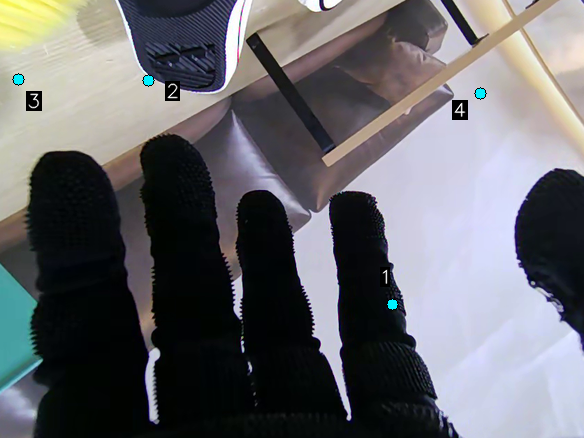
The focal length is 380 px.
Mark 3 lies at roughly 23 cm from the camera.
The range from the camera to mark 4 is 78 cm.
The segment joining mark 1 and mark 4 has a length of 81 cm.
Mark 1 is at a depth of 11 cm.
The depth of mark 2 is 35 cm.
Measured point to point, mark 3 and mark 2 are 13 cm apart.
